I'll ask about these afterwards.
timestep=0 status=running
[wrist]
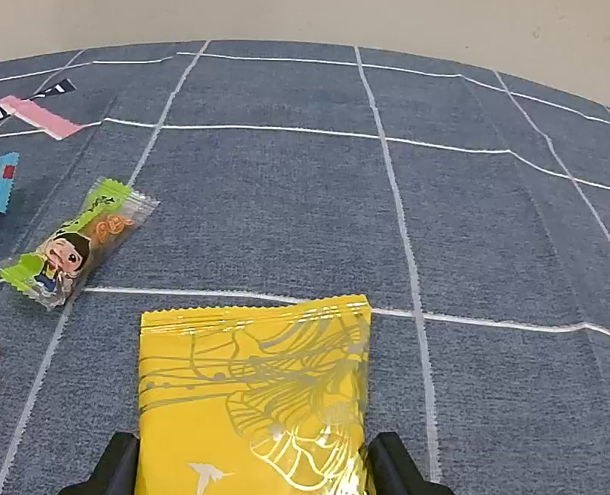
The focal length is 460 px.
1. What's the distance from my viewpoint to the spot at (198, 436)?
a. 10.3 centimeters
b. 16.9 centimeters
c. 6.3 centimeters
a. 10.3 centimeters
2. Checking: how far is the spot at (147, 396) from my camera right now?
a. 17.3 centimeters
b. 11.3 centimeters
b. 11.3 centimeters
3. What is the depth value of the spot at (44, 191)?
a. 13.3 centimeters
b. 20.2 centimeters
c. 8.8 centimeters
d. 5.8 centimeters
b. 20.2 centimeters
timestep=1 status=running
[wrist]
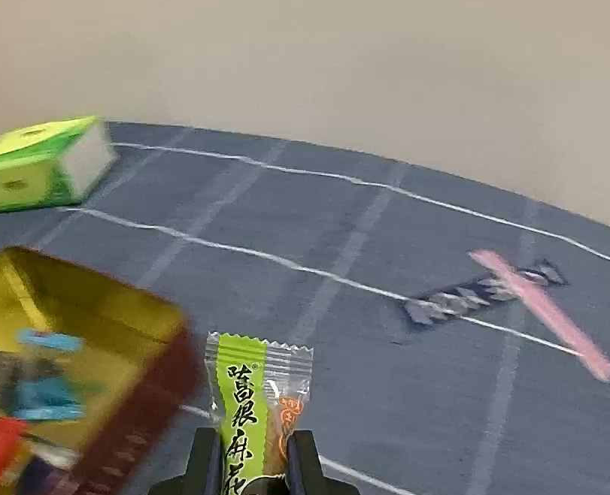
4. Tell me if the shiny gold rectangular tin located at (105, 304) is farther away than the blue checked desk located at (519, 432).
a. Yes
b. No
a. Yes
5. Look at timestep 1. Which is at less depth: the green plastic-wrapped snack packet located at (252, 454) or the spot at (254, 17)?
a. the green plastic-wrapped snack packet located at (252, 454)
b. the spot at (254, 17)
a. the green plastic-wrapped snack packet located at (252, 454)
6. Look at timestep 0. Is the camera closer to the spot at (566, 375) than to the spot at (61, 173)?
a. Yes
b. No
a. Yes
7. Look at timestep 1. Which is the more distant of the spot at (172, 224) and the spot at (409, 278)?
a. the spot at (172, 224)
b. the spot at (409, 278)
a. the spot at (172, 224)
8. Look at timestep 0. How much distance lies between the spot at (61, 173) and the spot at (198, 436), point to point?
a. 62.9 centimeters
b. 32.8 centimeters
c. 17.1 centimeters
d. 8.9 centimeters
c. 17.1 centimeters
